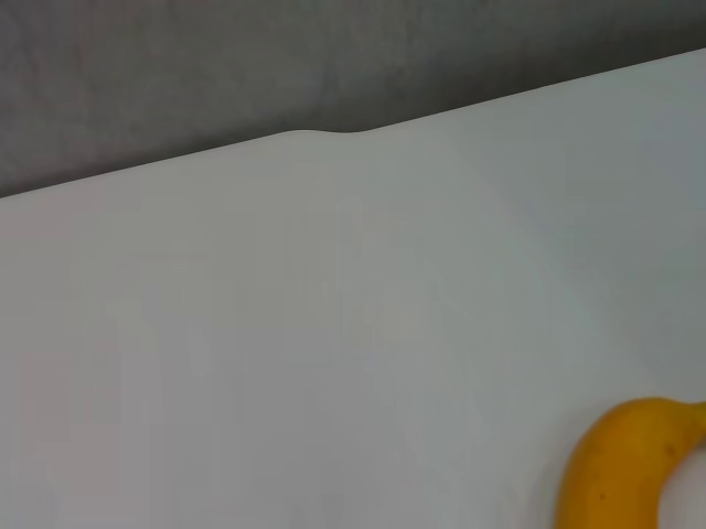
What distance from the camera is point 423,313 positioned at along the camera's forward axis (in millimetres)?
383

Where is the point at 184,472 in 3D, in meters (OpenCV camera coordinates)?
(-0.078, 0.099, 0.328)

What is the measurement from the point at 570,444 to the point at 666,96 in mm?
293

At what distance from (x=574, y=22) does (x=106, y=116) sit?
1.124 ft

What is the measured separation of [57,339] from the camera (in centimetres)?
38.7

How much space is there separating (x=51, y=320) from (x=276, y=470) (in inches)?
6.65

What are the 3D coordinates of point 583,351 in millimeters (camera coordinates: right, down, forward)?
(126, 44, 359)

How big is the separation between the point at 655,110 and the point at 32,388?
1.445 ft

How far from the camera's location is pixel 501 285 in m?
0.391

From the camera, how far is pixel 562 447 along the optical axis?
1.072 ft

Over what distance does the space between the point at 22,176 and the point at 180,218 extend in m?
0.124

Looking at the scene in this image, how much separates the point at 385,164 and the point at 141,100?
0.546 ft

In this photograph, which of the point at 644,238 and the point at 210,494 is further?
the point at 644,238

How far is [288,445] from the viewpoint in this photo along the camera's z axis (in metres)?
0.336

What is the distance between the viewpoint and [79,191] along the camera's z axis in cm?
47.0

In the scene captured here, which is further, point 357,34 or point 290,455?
point 357,34

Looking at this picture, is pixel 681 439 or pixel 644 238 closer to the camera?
pixel 681 439

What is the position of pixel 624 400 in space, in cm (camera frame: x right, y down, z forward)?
(13.9, 6.7, 33.8)

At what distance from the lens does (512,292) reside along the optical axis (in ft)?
1.271

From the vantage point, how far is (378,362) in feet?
1.198

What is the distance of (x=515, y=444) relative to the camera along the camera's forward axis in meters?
0.329
